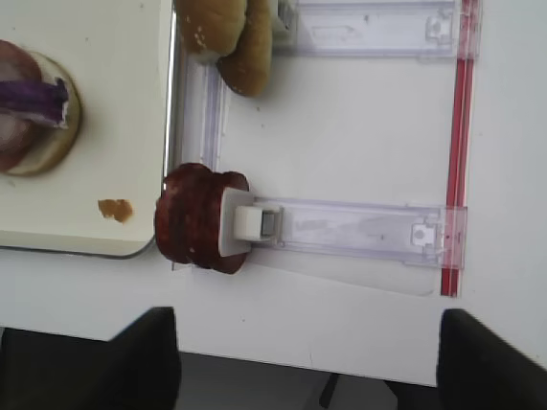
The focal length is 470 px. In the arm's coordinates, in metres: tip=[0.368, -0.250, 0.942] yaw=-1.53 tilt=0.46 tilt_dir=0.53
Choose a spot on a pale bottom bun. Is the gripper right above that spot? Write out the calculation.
Pale bottom bun: pixel (52, 146)
Spot straight below the gripper: (371, 272)
Gap right in the picture ≈ -0.219 m
Gap up in the picture ≈ 0.084 m
Picture right, in the arm's axes = (cos(yaw), sin(yaw)) = (cos(-1.53), sin(-1.53)) = (0.041, -0.999)
Picture up, in the arm's axes = (-sin(yaw), cos(yaw)) = (0.999, 0.041)
Move = gap right × picture right + gap up × picture up = -0.219 × (0.041, -0.999) + 0.084 × (0.999, 0.041) = (0.075, 0.222) m
New position = tip + move = (0.368, -0.250) + (0.075, 0.222) = (0.443, -0.028) m
Distance to move = √(0.075² + 0.222²) = 0.234 m
Lined up (within 0.02 m)? 0.234 ≥ 0.02, so no
